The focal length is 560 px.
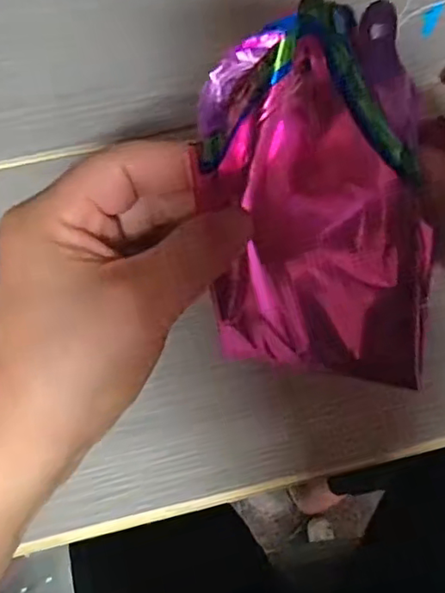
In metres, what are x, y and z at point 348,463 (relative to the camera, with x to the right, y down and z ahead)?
(0.065, 0.086, 0.283)

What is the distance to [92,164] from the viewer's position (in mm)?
197

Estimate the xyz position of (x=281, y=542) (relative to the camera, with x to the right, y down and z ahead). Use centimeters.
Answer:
(10.0, 42.0, 93.8)

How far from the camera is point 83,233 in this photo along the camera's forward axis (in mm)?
193

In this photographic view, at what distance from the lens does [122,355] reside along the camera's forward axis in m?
0.19

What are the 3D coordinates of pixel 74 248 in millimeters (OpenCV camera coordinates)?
(-48, -16, 189)

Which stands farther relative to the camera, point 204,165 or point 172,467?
point 172,467

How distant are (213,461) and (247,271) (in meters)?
0.11

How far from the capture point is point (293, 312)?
0.738 ft

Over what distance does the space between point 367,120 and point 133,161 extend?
81mm

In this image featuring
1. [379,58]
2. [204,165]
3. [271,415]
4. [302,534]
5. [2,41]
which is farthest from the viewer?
[302,534]

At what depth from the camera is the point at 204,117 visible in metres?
0.19

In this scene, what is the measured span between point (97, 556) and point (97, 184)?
0.36m

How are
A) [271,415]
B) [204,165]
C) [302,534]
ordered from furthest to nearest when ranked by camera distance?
1. [302,534]
2. [271,415]
3. [204,165]

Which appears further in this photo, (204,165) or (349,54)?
(204,165)

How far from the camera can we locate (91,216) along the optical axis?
0.640ft

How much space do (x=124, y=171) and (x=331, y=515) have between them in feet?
2.67

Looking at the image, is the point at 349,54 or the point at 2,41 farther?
the point at 2,41

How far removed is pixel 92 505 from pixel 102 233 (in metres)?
0.14

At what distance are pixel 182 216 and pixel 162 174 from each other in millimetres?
24

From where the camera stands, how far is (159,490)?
0.28 m

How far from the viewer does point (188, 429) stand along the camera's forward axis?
28.0cm

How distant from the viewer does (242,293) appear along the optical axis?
233mm
